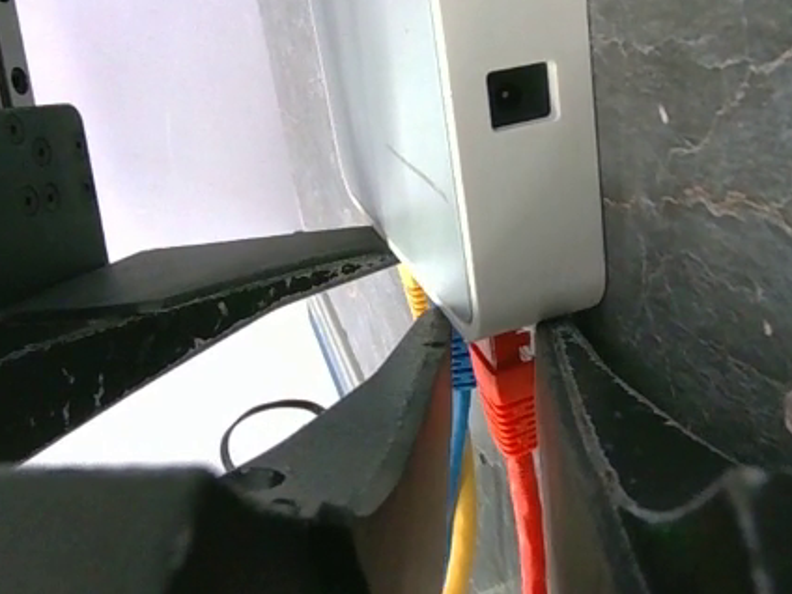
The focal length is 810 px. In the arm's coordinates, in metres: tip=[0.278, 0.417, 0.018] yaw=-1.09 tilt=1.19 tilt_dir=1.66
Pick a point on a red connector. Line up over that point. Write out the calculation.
Red connector: at (503, 353)
Spot straight below the gripper: (496, 323)
Error right in the picture ~ 0.008 m
Error up in the picture ~ 0.000 m
Picture right, in the arm's axes = (cos(yaw), sin(yaw)) = (cos(-1.09), sin(-1.09)) = (0.462, -0.887)
Picture up, in the arm's axes = (-sin(yaw), cos(yaw)) = (0.887, 0.462)
Move = error right * picture right + error up * picture up = 0.008 * (0.462, -0.887) + 0.000 * (0.887, 0.462) = (0.004, -0.007) m
Goal = tip + move = (0.278, 0.417) + (0.004, -0.007) = (0.282, 0.410) m
Length of the move = sqrt(0.004**2 + (-0.007)**2) = 0.008 m
Lined up already (within 0.02 m)? 0.008 < 0.02, so yes
